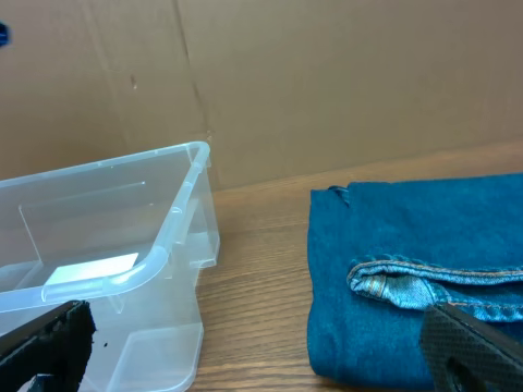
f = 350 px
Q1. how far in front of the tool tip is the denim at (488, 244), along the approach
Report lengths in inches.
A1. 7.6 in.

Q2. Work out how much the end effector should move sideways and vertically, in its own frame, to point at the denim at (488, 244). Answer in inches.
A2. Right: 8.0 in; down: 3.8 in.

